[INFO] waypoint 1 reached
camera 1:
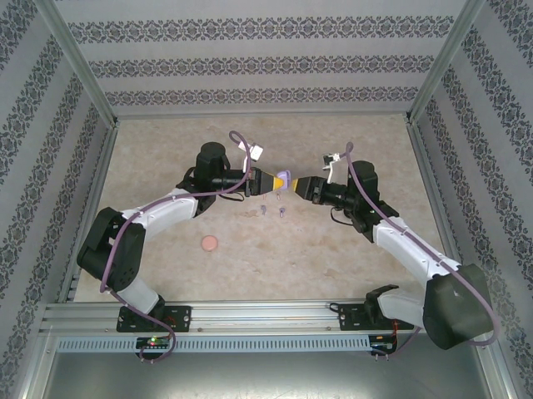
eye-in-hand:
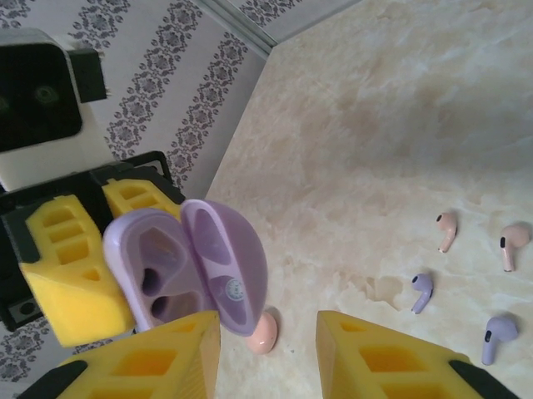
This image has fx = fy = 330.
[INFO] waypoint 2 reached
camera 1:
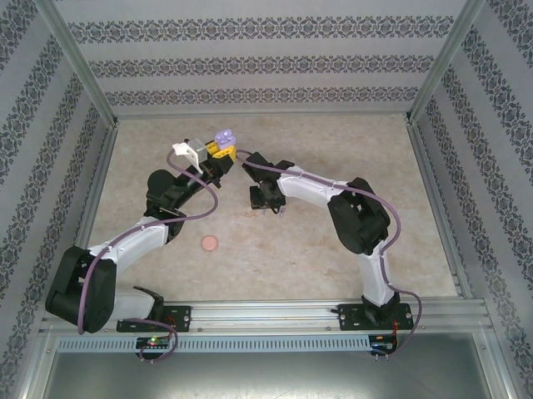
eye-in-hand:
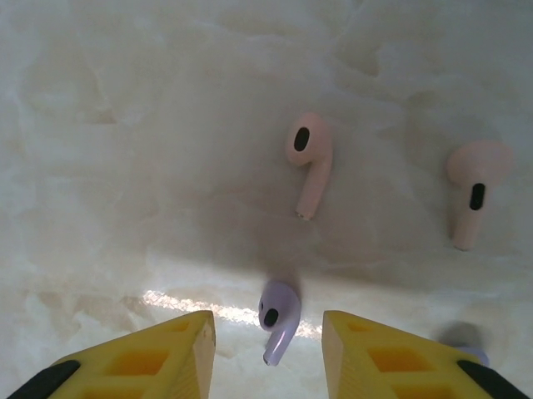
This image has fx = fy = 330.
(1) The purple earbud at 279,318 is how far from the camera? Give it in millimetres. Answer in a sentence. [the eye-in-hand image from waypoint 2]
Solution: The purple earbud at 279,318 sits about 101 mm away.
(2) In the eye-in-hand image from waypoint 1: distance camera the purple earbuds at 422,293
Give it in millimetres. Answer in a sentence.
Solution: It's 272 mm away.
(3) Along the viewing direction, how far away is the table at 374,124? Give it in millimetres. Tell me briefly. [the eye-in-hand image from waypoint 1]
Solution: About 397 mm from the camera.
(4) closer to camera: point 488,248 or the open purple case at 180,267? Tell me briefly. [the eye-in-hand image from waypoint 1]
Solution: The open purple case at 180,267, I think.
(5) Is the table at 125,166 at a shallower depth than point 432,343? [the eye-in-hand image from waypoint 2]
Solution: no
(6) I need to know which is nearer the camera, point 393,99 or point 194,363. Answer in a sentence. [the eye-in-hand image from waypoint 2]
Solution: Point 194,363 is nearer the lens.
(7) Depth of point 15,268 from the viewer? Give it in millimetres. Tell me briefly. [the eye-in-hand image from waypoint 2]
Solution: Around 128 mm.
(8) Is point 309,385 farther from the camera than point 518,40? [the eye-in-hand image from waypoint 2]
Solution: yes
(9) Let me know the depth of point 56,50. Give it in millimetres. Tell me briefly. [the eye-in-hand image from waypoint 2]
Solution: Maybe 109 mm.
